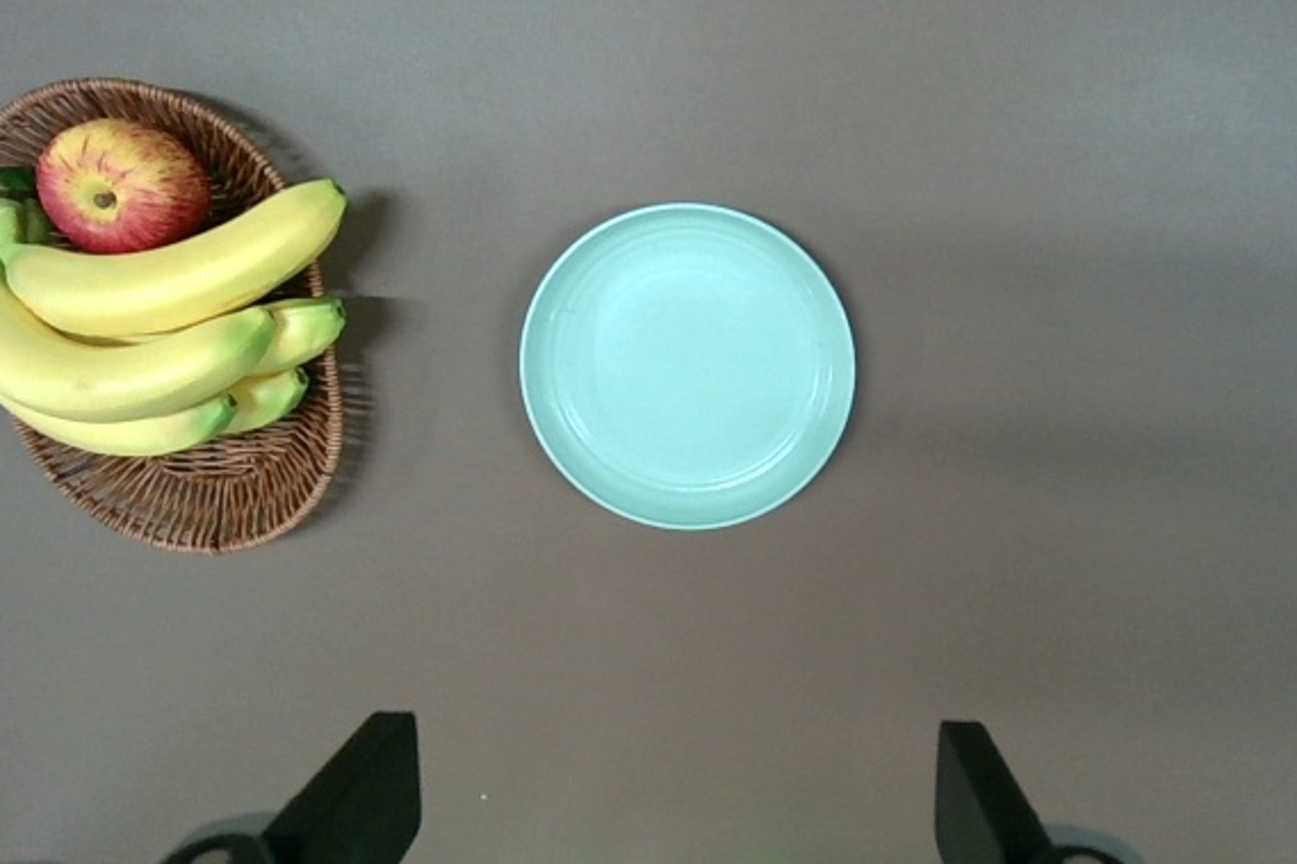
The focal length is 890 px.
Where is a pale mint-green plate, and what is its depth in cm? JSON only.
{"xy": [689, 345], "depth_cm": 54.0}
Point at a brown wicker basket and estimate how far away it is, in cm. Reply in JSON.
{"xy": [217, 495], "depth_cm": 56.5}
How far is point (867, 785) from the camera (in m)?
0.644
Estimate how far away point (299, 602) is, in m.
0.604
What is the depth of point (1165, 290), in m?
0.529
